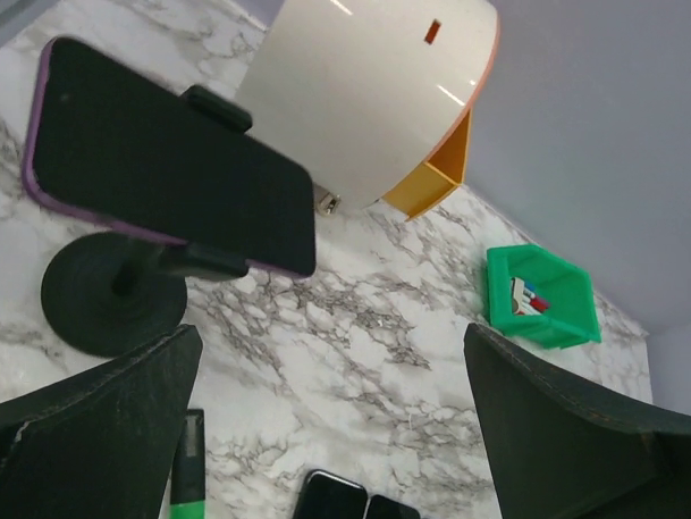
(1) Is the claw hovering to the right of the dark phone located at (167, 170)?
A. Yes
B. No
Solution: A.
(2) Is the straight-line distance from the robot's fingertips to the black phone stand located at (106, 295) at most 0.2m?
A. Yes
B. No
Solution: B.
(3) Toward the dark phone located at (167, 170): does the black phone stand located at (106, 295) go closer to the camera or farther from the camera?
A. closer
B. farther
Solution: A.
